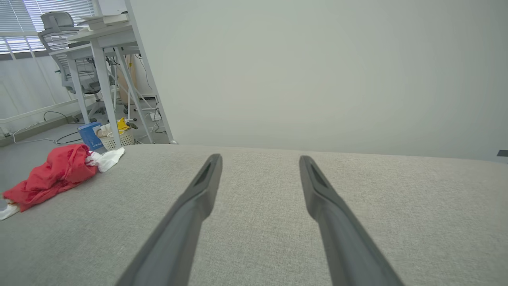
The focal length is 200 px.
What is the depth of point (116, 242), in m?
0.271
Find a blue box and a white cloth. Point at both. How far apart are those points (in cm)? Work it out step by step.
Blue box: at (87, 130), depth ≈ 155.1 cm
White cloth: at (104, 161), depth ≈ 47.3 cm
Offset across the image ≈ 99.4 cm
Depth offset = 155.1 - 47.3 = 107.8 cm
Straight-line distance = √(offset across the image² + depth offset²) = √(99.4² + 107.8²) = 146.6 cm
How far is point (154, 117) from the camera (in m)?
2.159
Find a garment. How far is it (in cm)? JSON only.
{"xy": [62, 173], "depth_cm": 39.6}
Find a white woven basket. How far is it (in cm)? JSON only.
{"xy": [126, 136], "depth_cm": 148.3}
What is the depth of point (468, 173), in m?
0.325
